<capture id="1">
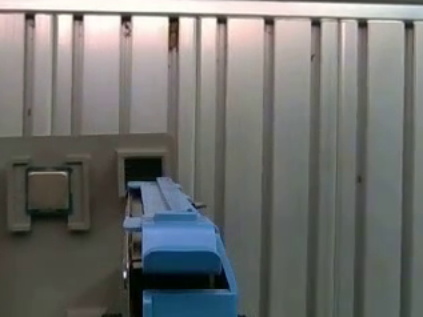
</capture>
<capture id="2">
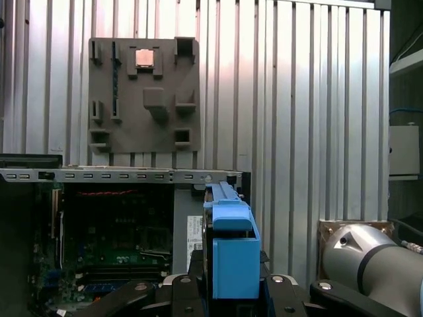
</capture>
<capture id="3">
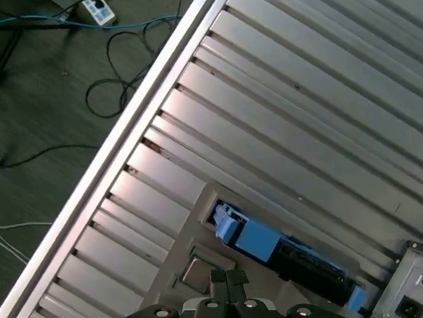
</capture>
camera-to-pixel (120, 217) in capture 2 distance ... 0.481 m
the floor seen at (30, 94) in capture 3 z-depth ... 1.194 m
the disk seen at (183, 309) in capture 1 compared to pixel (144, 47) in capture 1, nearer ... the disk seen at (183, 309) in capture 1
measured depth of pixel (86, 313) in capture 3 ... 0.361 m
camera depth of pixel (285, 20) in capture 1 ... 0.455 m
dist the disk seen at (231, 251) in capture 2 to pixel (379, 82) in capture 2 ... 0.615 m
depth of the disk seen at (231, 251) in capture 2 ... 0.112 m
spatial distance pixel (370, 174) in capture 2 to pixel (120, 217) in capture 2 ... 0.522 m
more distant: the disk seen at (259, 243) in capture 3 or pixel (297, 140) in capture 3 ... pixel (297, 140) in capture 3
